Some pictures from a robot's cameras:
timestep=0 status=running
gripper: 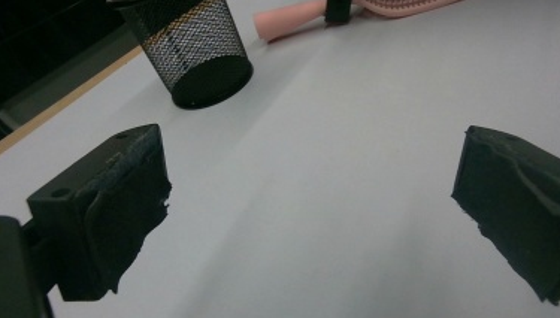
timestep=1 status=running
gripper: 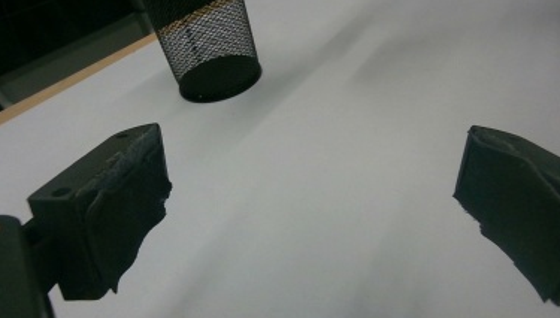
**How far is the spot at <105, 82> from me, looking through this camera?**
About 377 mm from the camera.

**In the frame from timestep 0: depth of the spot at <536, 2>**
Depth: 256 mm.

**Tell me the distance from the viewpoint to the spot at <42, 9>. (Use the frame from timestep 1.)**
Maybe 1475 mm.

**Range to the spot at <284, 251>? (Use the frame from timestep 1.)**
I'd estimate 165 mm.

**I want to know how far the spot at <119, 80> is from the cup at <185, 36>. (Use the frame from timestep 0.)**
approx 190 mm

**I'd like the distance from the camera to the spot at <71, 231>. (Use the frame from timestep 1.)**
Maybe 59 mm.

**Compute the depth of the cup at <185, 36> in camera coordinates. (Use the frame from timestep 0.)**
Approximately 253 mm.

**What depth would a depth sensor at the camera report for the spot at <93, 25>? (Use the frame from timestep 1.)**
Maybe 1635 mm.

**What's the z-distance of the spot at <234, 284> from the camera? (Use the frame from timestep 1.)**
Roughly 157 mm from the viewpoint.

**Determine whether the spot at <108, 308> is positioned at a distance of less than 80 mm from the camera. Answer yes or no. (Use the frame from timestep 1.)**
No

